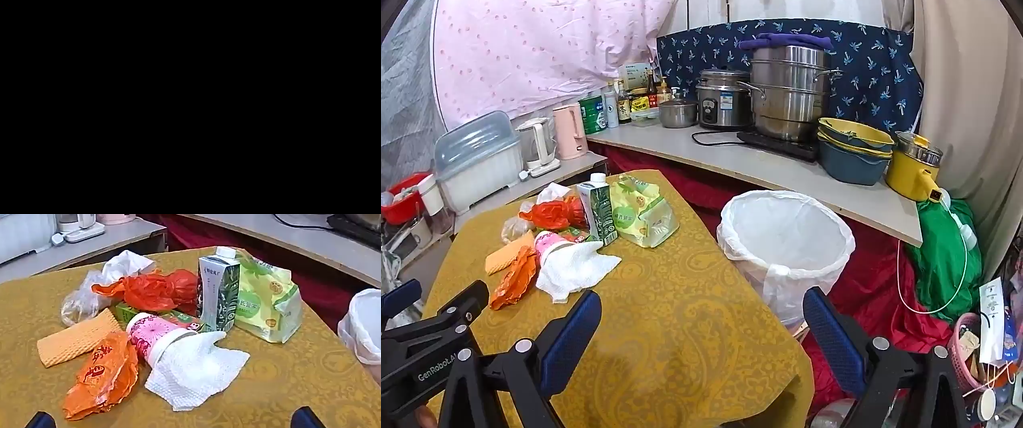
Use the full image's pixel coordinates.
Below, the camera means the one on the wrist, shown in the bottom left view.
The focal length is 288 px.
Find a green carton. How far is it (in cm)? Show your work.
Pixel: (219, 292)
Edges: (197, 287), (237, 289)
Span in the image = sqrt((237 - 197)**2 + (289 - 287)**2) = 40 px
True span ~ 5.9 cm
Distance from the camera = focal length * true span / span in the image = 288 * 5.9 / 40 = 42.5 cm
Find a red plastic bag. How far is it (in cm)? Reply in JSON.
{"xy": [156, 290], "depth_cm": 41.4}
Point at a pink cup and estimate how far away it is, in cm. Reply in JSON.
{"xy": [152, 337], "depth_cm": 36.4}
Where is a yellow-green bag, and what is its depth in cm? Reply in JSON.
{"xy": [269, 299], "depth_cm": 41.0}
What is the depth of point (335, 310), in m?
0.66
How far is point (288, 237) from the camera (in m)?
0.68
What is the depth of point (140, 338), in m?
0.37
